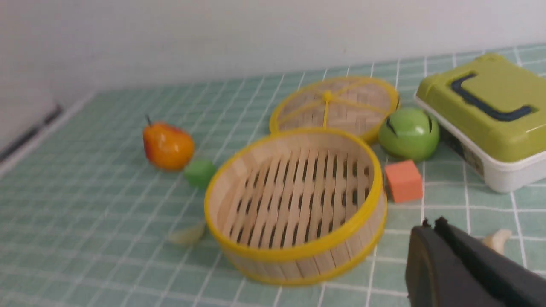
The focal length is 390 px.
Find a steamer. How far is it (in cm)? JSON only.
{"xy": [298, 259], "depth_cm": 40.0}
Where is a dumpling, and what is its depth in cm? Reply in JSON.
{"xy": [496, 239], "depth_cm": 38.8}
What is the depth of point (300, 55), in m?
0.826
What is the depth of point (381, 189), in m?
0.432
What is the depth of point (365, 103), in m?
0.617
